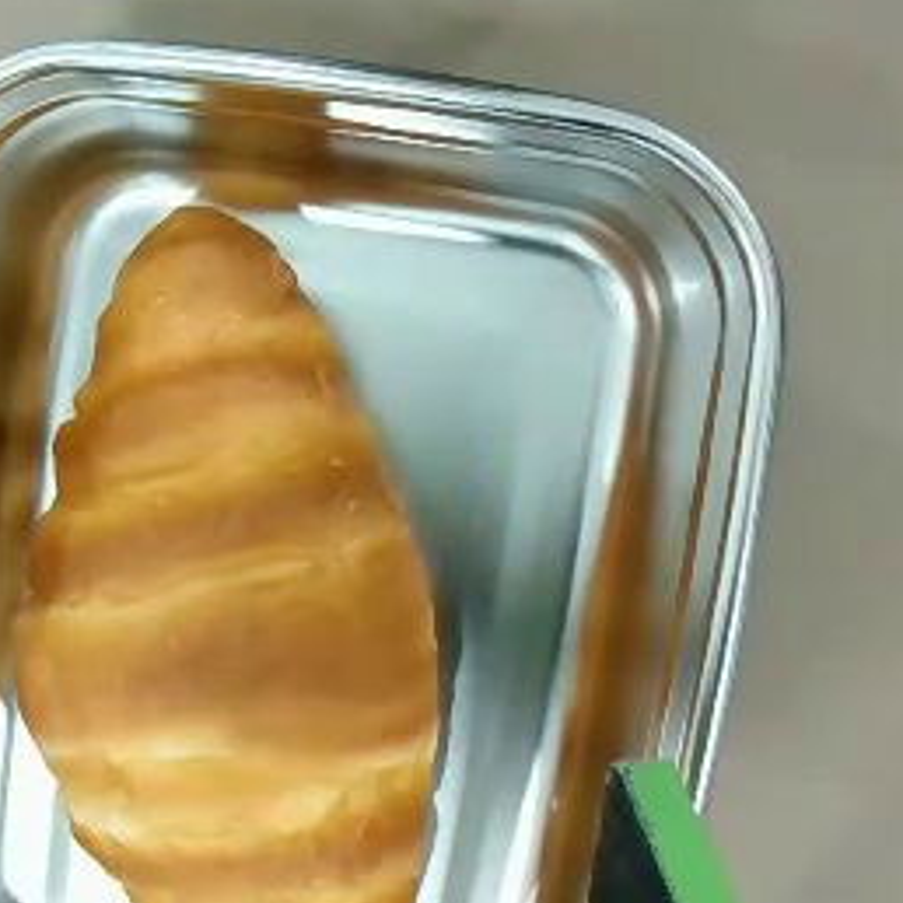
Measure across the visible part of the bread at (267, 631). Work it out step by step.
Actual size: about 6.2 cm
Edge pixels: (19, 631), (432, 631)
Size in pixels = 432 - 19 = 413 px
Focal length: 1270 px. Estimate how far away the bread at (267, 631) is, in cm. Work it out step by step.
Depth = focal length * actual size / size in pixels = 1270 * 6.2 / 413 = 19.1 cm
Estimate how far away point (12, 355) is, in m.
0.209
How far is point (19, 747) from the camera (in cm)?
22.0
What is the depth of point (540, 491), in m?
0.212
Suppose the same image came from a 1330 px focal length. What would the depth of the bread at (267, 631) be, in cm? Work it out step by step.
Depth = focal length * actual size / size in pixels = 1330 * 6.2 / 413 = 20.0 cm
